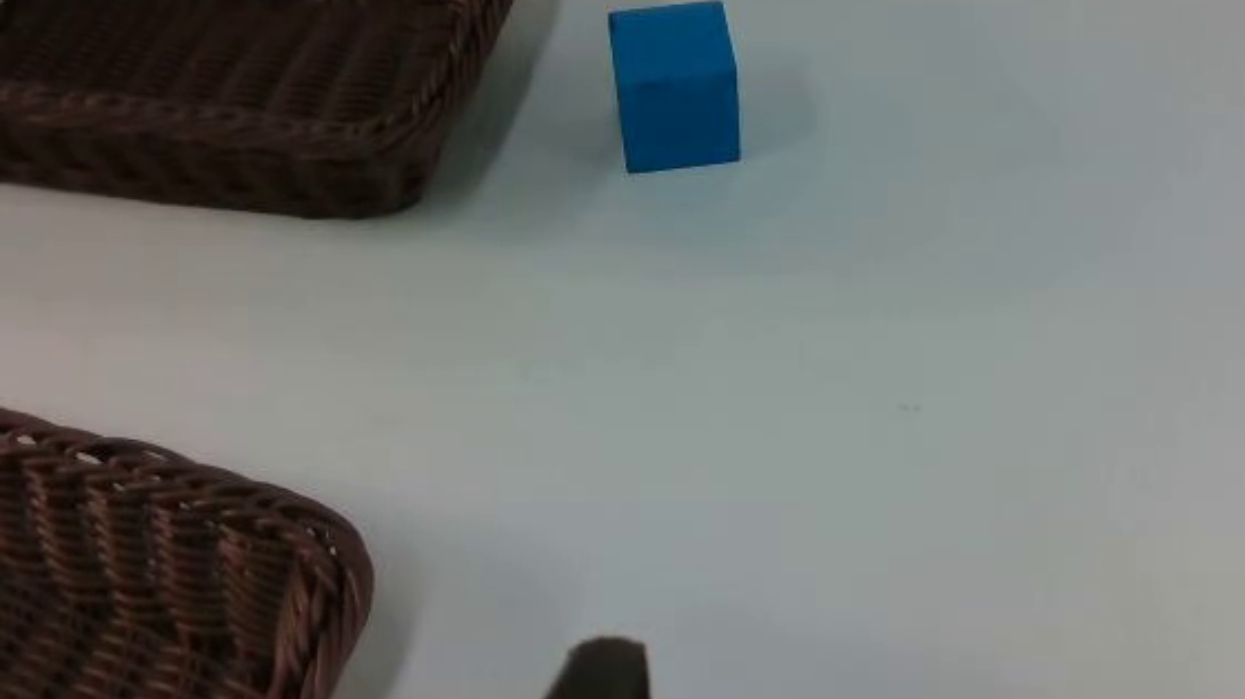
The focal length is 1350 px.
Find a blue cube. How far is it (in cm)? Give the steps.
Location: (673, 56)
Endpoints: (667, 8), (685, 164)
Span in the image = √((685 − 667)² + (164 − 8)²) = 157 px
Real span ≈ 6.6 cm
Depth = focal length × real span / span in the image = 1350 × 6.6 / 157 = 56.8 cm
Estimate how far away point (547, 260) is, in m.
0.549
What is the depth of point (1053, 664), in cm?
42.4
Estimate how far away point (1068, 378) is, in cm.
49.8
